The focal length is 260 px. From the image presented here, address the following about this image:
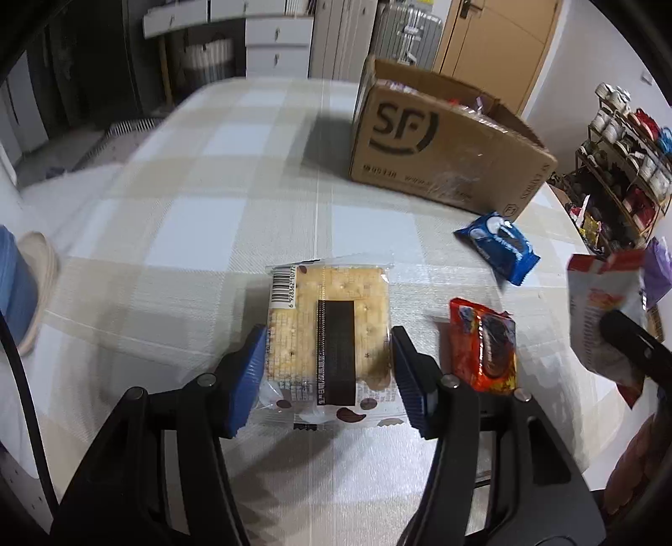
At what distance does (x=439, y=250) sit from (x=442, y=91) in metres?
0.274

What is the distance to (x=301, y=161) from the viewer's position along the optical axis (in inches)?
11.58

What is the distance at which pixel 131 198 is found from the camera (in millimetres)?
231

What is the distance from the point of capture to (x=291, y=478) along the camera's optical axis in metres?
0.116

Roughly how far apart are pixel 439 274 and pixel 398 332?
0.130 meters

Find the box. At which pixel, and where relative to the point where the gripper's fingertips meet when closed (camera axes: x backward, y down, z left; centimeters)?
[441, 156], offset (-9.9, -14.5, -11.2)

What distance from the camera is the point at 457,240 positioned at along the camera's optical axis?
0.821 feet

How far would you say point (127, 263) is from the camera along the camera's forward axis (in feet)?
0.605

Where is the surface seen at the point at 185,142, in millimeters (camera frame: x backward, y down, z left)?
(-303, -177, 211)

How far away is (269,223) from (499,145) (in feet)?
0.796

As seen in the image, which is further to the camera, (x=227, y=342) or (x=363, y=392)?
(x=227, y=342)

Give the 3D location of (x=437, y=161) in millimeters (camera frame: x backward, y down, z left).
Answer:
(-236, -106, -109)

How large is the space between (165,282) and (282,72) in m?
1.684

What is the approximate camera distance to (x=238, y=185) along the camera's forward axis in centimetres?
25.7

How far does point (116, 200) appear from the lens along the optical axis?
0.741ft

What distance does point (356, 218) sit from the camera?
248mm

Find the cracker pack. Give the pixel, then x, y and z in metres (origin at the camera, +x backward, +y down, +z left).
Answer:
(328, 336), at (-0.110, 0.032, 0.001)

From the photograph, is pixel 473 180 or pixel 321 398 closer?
pixel 321 398
